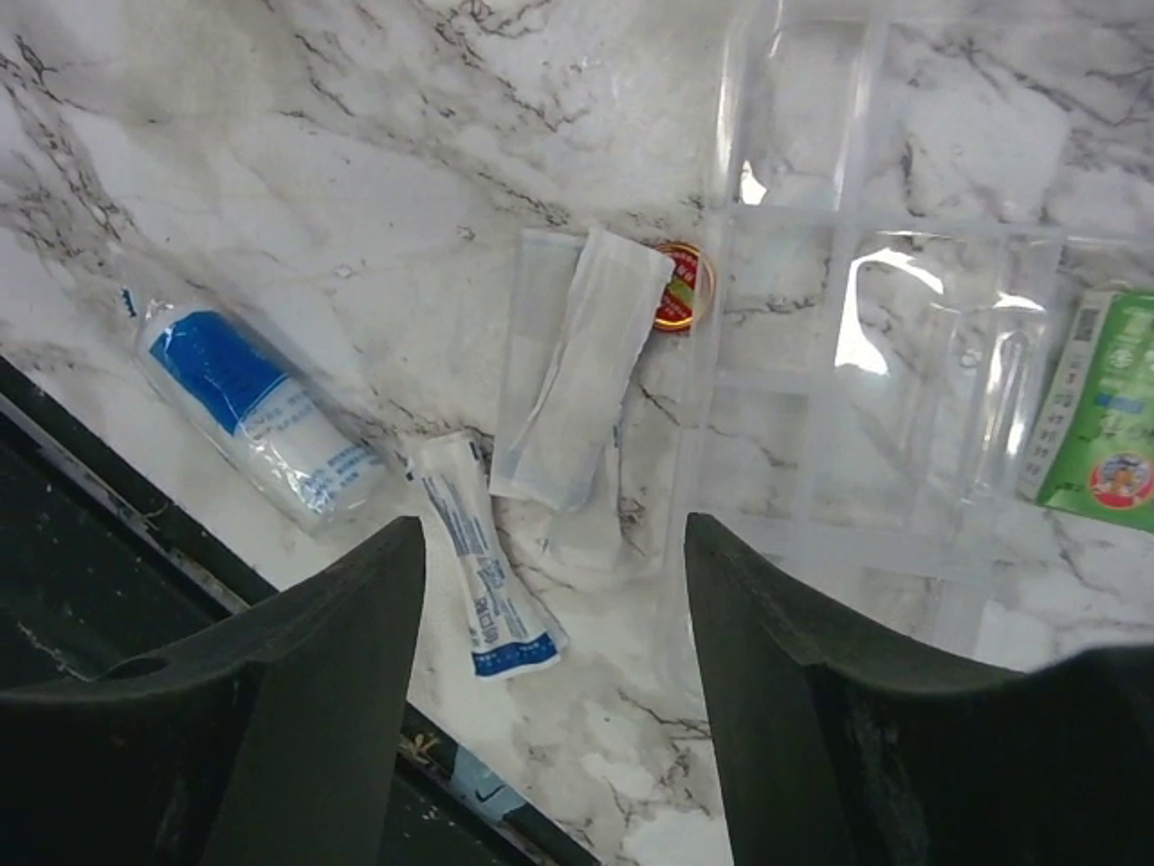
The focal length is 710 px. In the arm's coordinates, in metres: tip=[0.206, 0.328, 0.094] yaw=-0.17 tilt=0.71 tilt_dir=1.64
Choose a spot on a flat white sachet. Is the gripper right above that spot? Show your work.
Flat white sachet: pixel (577, 370)
Spot straight below the gripper: (612, 453)
Error right in the image ≈ -0.009 m
Error up in the image ≈ 0.027 m
Image right, in the arm's axes = (cos(yaw), sin(yaw)) = (cos(-0.17), sin(-0.17)) = (0.986, -0.169)
Image up, in the arm's axes = (-sin(yaw), cos(yaw)) = (0.169, 0.986)
Move = error right * image right + error up * image up = -0.009 * (0.986, -0.169) + 0.027 * (0.169, 0.986) = (-0.004, 0.028) m
New position = tip + move = (0.206, 0.328) + (-0.004, 0.028) = (0.202, 0.356) m
Distance to move = sqrt((-0.004)^2 + 0.028^2) = 0.028 m
Lined up (within 0.02 m)? 0.028 >= 0.02, so no
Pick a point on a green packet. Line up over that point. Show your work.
Green packet: pixel (1104, 415)
Spot straight below the gripper: (612, 453)
Error right in the image ≈ 0.128 m
Error up in the image ≈ 0.018 m
Image right, in the arm's axes = (cos(yaw), sin(yaw)) = (cos(-0.17), sin(-0.17)) = (0.986, -0.169)
Image up, in the arm's axes = (-sin(yaw), cos(yaw)) = (0.169, 0.986)
Move = error right * image right + error up * image up = 0.128 * (0.986, -0.169) + 0.018 * (0.169, 0.986) = (0.129, -0.004) m
New position = tip + move = (0.206, 0.328) + (0.129, -0.004) = (0.335, 0.324) m
Distance to move = sqrt(0.129^2 + (-0.004)^2) = 0.129 m
Lined up before the move (within 0.02 m)? 0.129 >= 0.02, so no
